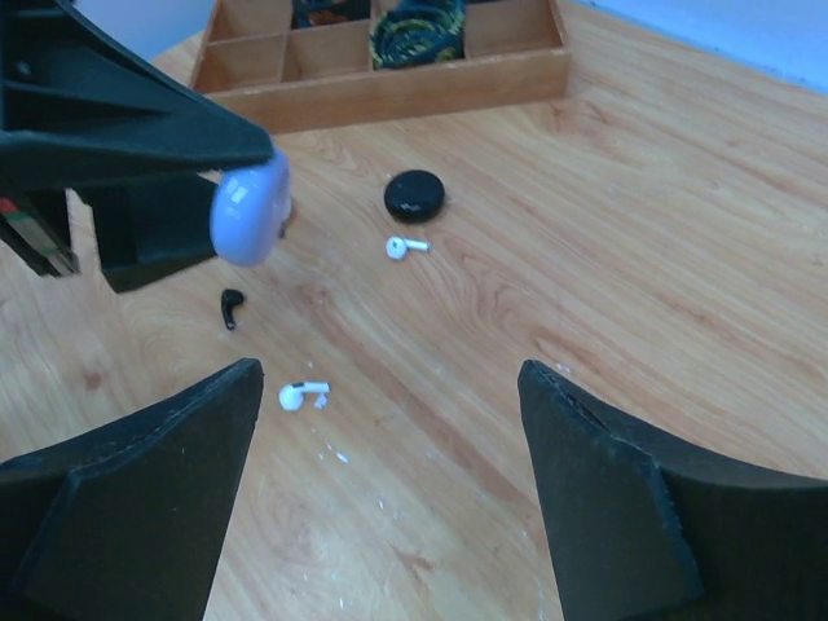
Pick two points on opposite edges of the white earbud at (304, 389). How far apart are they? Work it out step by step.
Actual size ≈ 2.9 cm
Opposite edges: (280, 404), (320, 381)
Size in pixels = √((320 − 280)² + (404 − 381)²) = 46 px
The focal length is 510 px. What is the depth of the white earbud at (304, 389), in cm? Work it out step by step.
Depth = focal length × actual size ÷ size in pixels = 510 × 2.9 ÷ 46 = 32.2 cm
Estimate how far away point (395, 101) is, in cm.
45.6
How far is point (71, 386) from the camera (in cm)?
36.3
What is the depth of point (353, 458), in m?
0.311
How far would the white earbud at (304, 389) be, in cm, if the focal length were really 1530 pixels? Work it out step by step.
Depth = focal length × actual size ÷ size in pixels = 1530 × 2.9 ÷ 46 = 96.5 cm
